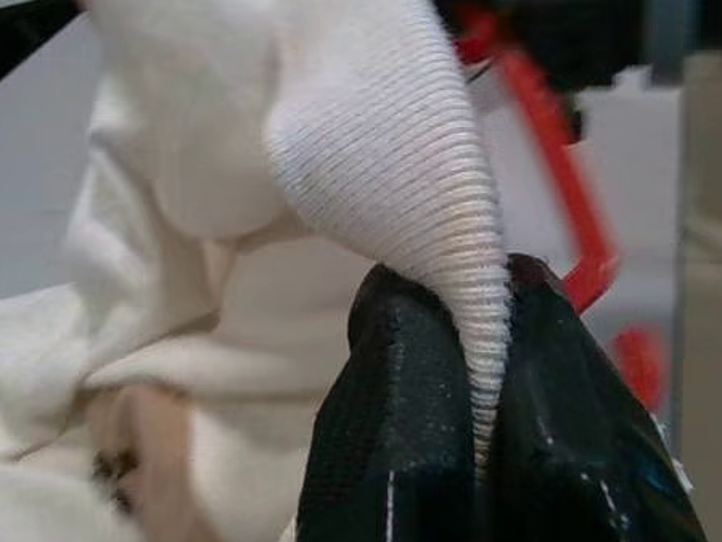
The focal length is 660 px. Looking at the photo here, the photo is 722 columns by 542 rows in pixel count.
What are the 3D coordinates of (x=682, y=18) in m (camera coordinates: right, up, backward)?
(0.072, 0.057, -0.137)

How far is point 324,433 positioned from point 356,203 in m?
0.028

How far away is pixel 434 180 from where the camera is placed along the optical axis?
0.230ft

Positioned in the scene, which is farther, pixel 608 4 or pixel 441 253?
pixel 608 4

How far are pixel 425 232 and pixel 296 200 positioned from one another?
2.2 centimetres

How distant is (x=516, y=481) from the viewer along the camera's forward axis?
5.8cm

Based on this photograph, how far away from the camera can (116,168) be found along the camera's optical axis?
22.0 cm

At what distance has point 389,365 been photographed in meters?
0.063

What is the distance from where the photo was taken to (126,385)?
0.838ft

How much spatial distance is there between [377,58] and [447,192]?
0.023 meters

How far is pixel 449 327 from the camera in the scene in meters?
0.067

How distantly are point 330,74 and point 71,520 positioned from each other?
0.763 feet

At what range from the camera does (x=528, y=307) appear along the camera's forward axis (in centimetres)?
6.8

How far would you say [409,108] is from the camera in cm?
7.4

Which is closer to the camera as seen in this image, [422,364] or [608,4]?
[422,364]

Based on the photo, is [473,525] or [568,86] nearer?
[473,525]

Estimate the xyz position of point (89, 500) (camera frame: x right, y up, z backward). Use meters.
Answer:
(-0.103, -0.087, -0.257)

